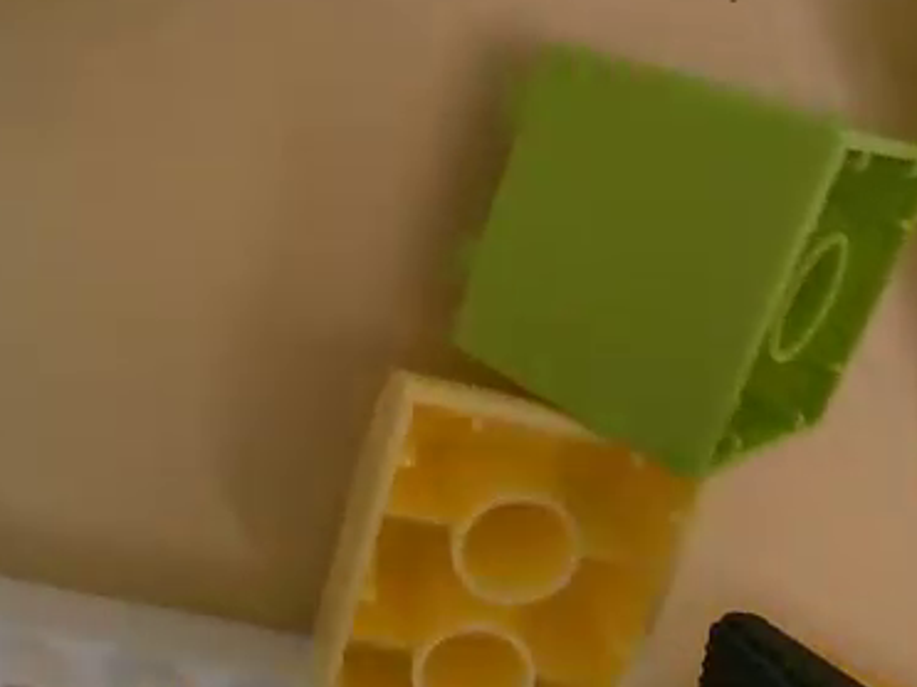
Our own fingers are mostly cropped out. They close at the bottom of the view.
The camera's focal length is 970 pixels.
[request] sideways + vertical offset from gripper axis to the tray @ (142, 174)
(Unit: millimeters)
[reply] left 23 mm, up 40 mm
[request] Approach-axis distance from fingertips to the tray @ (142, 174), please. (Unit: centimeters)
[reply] 3.8 cm
